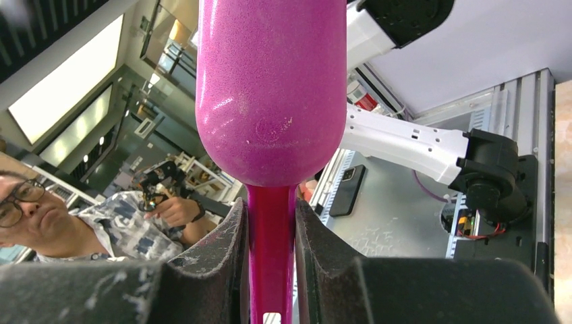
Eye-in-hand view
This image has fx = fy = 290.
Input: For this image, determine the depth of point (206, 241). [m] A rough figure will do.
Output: 0.09
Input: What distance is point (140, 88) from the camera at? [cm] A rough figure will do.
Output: 488
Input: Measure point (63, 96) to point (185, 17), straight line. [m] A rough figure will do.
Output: 2.10
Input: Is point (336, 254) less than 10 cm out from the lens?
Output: Yes.
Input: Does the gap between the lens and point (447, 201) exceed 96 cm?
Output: No.
